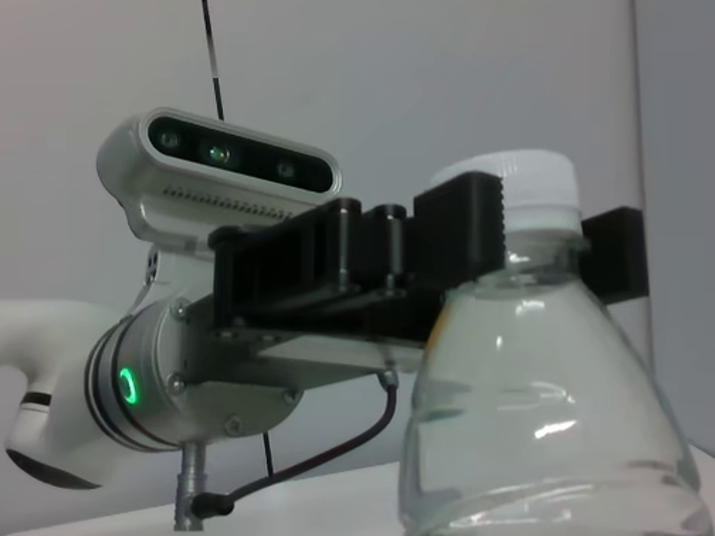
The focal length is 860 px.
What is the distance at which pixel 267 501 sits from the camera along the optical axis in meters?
0.707

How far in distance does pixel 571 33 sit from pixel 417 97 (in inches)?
5.57

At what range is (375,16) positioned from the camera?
0.713m

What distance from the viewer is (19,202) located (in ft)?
2.244

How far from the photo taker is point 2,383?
69.9 centimetres

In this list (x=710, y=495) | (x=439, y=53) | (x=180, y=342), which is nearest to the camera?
(x=180, y=342)

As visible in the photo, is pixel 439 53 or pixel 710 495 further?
pixel 439 53

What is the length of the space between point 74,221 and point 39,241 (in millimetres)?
32

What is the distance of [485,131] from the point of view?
743 mm

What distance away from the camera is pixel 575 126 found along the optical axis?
75.3cm

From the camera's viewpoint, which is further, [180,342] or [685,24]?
[685,24]

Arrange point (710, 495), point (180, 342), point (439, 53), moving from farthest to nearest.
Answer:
point (439, 53), point (710, 495), point (180, 342)

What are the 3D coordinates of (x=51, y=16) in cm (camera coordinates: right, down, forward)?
(-23.5, -19.4, 66.8)

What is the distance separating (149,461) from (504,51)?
18.22 inches

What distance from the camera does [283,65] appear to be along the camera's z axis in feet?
2.331

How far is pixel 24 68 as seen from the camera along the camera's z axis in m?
0.670

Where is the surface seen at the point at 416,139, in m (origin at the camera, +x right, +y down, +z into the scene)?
(0.050, -0.110, 0.736)

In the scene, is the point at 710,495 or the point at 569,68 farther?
the point at 569,68

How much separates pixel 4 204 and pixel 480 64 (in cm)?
40.4

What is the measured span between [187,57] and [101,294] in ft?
0.672

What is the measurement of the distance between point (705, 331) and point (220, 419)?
0.529 metres

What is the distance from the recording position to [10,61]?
2.189 ft

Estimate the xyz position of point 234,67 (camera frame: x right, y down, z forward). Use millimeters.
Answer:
(-100, -164, 705)
